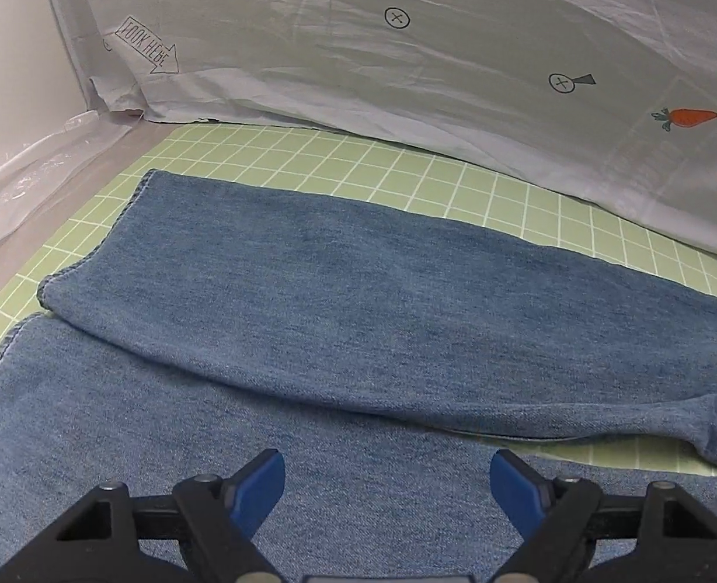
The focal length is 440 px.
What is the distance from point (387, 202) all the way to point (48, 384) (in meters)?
0.346

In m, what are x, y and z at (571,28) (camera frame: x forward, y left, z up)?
(0.327, -0.196, 0.264)

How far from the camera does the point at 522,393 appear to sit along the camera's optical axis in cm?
26.4

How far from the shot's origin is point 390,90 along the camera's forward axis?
48.4cm

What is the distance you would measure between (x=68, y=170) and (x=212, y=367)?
18.70 inches

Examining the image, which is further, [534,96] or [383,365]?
[534,96]

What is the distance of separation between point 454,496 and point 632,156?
0.416 metres

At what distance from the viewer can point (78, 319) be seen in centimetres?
28.7

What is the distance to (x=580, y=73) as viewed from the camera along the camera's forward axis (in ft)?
1.196

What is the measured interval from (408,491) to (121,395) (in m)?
0.202

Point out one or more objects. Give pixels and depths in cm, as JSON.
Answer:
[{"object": "wrinkled grey printed sheet", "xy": [445, 47], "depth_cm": 41.8}, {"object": "green grid mat", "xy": [445, 186], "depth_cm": 45.2}]

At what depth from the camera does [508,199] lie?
0.440 m

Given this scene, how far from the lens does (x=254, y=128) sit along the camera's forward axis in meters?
0.556

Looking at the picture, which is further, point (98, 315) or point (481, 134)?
point (481, 134)

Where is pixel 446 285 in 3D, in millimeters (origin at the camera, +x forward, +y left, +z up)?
(338, -69, 5)

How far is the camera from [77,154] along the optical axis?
21.17 inches

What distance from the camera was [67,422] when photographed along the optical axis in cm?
24.6

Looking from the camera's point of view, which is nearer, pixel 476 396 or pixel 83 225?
pixel 476 396
